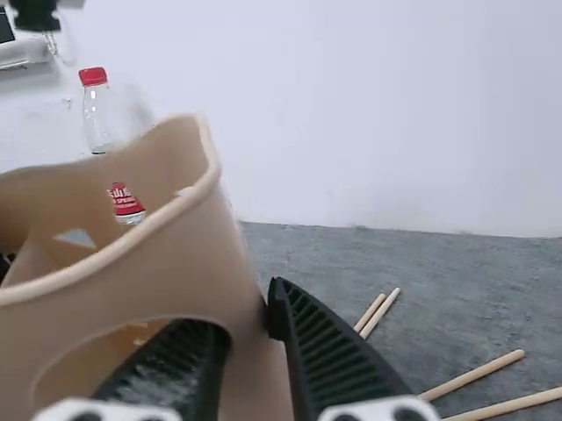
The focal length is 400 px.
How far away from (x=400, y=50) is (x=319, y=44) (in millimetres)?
88

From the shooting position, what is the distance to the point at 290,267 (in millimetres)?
467

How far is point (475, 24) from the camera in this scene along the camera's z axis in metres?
0.39

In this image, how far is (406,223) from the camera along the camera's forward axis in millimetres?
516

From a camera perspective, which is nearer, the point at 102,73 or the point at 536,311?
the point at 536,311

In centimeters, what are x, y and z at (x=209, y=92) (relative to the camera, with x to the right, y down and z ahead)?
(-8.7, -14.7, 51.3)

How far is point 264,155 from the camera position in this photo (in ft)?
1.74

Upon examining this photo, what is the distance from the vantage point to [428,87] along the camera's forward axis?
0.43 metres

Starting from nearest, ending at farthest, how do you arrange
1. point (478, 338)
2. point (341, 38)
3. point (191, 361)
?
point (191, 361)
point (478, 338)
point (341, 38)

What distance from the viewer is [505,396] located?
0.879ft

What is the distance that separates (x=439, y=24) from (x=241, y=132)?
0.26 meters

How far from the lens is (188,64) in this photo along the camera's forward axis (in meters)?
0.50

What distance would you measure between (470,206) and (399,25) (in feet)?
0.73

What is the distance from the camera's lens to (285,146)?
1.691ft

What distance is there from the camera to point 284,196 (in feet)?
1.81

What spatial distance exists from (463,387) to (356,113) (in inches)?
12.01

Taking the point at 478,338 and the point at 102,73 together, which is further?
the point at 102,73

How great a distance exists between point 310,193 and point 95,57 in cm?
34.1

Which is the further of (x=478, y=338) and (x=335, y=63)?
(x=335, y=63)

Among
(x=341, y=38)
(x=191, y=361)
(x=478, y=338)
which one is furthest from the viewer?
(x=341, y=38)

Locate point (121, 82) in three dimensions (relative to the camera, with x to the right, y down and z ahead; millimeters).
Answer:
(-213, -170, 548)

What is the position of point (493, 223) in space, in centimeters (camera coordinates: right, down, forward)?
(25.8, 1.9, 47.9)

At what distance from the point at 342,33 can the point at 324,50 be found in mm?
26
